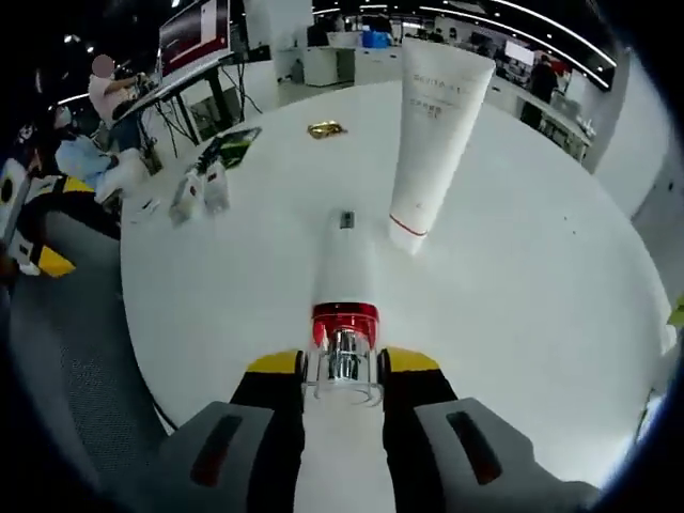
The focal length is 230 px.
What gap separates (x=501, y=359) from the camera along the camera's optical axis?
0.160m

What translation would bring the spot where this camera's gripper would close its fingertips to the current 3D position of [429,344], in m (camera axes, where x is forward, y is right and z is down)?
(0.048, 0.063, 0.024)

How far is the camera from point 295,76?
123.38 inches

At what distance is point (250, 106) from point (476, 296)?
2.126 metres

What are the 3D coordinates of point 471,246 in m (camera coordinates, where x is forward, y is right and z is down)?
(0.233, 0.148, -0.008)

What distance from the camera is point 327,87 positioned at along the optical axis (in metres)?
2.904

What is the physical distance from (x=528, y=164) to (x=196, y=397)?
69.4 centimetres

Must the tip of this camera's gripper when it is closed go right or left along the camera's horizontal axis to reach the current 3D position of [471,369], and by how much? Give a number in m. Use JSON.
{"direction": "right", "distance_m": 0.103}

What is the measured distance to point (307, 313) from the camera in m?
0.195

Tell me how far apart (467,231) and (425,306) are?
11.7 centimetres

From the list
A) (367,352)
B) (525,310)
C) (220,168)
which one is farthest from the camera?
(220,168)

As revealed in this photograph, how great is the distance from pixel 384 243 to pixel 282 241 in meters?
0.109

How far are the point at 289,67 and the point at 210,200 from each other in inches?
178.65

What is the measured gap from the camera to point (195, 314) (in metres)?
0.189

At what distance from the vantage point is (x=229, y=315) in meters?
0.191

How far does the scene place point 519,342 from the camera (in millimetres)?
166

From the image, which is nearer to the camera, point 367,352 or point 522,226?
point 367,352

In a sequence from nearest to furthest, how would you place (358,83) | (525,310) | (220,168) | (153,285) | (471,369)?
1. (471,369)
2. (525,310)
3. (153,285)
4. (220,168)
5. (358,83)

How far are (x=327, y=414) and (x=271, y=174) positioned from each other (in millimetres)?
309

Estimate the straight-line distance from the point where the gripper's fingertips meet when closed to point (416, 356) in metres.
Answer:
0.043

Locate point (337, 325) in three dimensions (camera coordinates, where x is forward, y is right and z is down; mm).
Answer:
(116, -4, 38)

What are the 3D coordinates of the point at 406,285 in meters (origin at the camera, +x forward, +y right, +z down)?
(0.209, 0.060, 0.031)

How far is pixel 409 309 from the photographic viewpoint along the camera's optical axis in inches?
7.68

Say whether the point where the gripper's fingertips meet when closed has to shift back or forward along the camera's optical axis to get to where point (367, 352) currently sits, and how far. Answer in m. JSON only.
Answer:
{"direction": "back", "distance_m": 0.023}

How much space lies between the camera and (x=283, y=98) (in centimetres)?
261.2

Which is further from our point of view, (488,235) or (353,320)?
(488,235)

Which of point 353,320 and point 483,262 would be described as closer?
point 353,320
